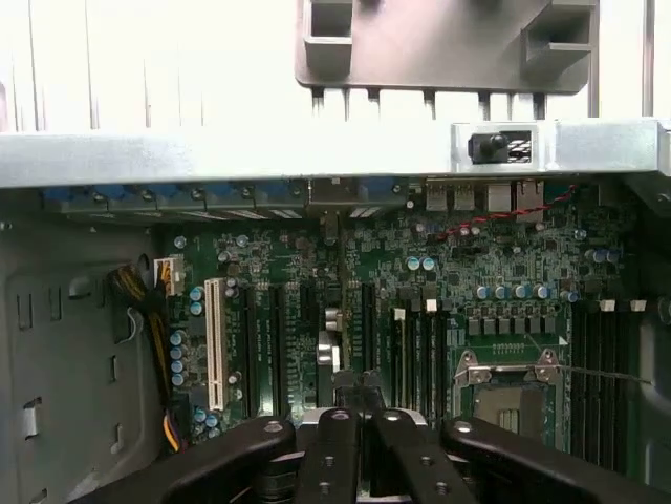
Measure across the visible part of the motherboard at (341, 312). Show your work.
True size ≈ 27.5 cm
Edges: (169, 309), (572, 317)
Apparent size = sqrt((572 - 169)^2 + (317 - 309)^2) = 403 px
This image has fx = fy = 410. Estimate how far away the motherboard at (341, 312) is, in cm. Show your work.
Distance = focal length * true size / apparent size = 410 * 27.5 / 403 = 28.0 cm
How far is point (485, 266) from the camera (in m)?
0.28
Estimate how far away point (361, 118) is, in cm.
29.4
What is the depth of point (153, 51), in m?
0.29
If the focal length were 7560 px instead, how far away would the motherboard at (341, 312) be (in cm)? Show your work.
Distance = focal length * true size / apparent size = 7560 * 27.5 / 403 = 515.9 cm
